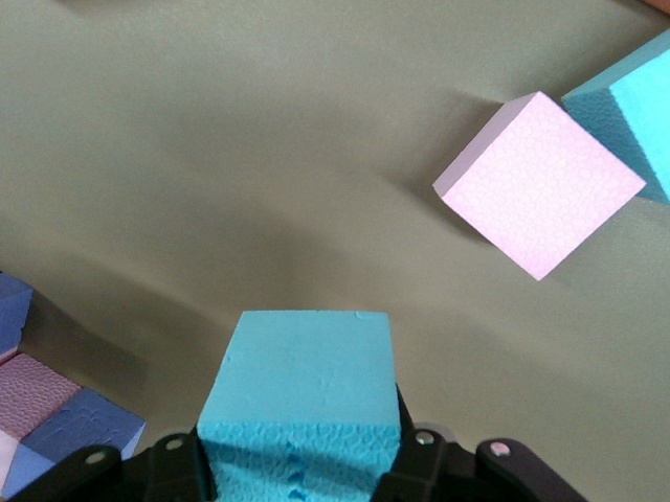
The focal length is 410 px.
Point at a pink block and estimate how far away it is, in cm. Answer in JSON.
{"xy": [534, 182], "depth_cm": 17.4}
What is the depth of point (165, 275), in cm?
28.8
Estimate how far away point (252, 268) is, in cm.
27.5
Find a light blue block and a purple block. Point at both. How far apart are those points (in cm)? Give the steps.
Light blue block: at (298, 424), depth: about 11.0 cm
Purple block: at (89, 420), depth: about 31.0 cm
Gap across the image: about 19.9 cm
Depth gap = 31.0 - 11.0 = 20.0 cm
Total distance = sqrt(gap across the image^2 + depth gap^2) = sqrt(19.9^2 + 20.0^2) = 28.2 cm
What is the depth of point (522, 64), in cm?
21.5
